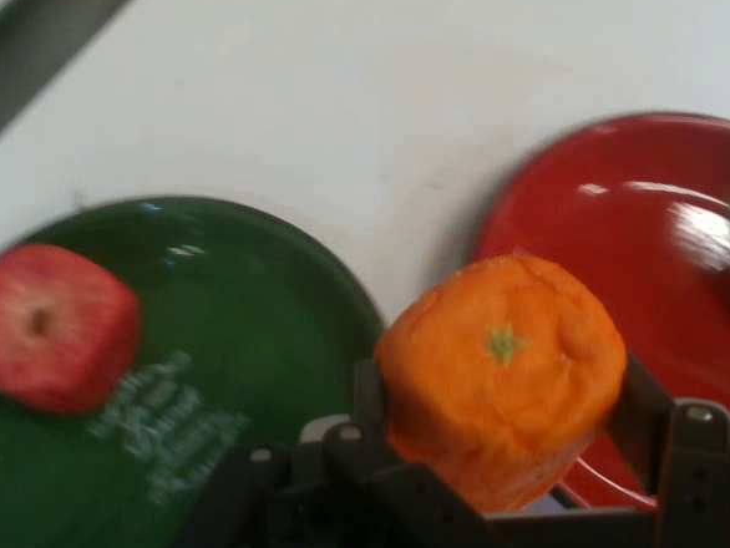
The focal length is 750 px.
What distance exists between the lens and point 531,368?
6.18 inches

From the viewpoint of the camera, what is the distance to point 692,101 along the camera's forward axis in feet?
1.532

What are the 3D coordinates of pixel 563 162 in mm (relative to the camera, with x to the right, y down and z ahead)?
(108, -61, 414)

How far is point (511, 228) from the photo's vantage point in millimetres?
398

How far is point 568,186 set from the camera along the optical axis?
16.48 inches

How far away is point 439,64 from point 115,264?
0.226 meters

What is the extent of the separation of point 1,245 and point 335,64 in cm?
21.2

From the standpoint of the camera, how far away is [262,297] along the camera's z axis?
376 millimetres

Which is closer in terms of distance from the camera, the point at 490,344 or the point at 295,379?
the point at 490,344

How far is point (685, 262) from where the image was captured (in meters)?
0.415

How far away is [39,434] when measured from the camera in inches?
13.54

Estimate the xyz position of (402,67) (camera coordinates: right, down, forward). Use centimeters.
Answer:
(2.3, -12.5, 45.6)

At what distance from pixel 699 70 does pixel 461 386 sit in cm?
40.4

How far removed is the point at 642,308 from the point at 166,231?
249 millimetres

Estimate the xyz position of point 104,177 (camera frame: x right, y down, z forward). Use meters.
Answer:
(-0.140, -0.052, 0.403)

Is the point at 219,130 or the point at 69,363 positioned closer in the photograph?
the point at 69,363

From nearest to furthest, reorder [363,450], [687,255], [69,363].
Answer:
[363,450] < [69,363] < [687,255]

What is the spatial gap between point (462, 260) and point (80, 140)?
218 mm

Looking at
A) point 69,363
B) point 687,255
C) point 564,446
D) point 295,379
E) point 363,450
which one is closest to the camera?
point 363,450

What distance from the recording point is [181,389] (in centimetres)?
35.8

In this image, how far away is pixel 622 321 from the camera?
0.396m

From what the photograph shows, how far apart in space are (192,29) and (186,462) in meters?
0.257

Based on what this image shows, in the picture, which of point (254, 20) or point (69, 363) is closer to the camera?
point (69, 363)
